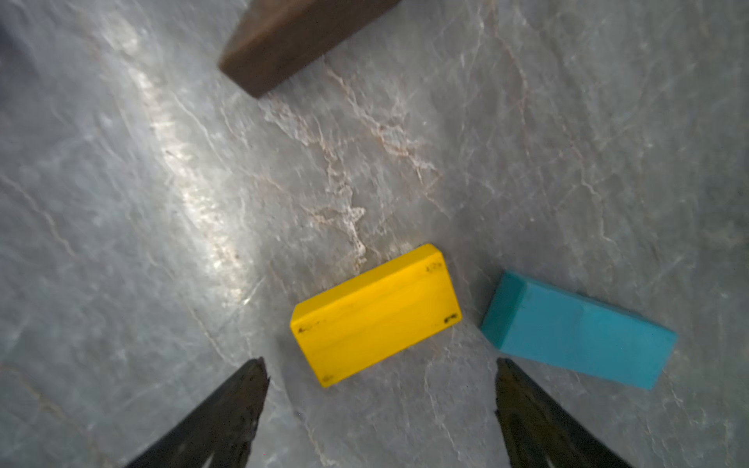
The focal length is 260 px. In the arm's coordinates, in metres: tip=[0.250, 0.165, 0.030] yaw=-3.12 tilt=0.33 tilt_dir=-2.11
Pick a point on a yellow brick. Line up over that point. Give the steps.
Yellow brick: at (374, 316)
Where the gripper would land: (373, 369)
Error right in the picture: about 0.000 m
Error up in the picture: about 0.020 m
Picture right, in the arm's axes = (cos(yaw), sin(yaw)) = (cos(-3.12), sin(-3.12)) = (-1.000, -0.022)
Picture up, in the arm's axes = (-sin(yaw), cos(yaw)) = (0.022, -1.000)
Move = error right * picture right + error up * picture up = 0.000 * (-1.000, -0.022) + 0.020 * (0.022, -1.000) = (0.000, -0.020) m
New position = tip + move = (0.250, 0.165) + (0.000, -0.020) = (0.250, 0.145) m
Length of the move = sqrt(0.000^2 + (-0.020)^2) = 0.02000 m
Lined up before the move (within 0.02 m)? 0.02000 >= 0.02, so no
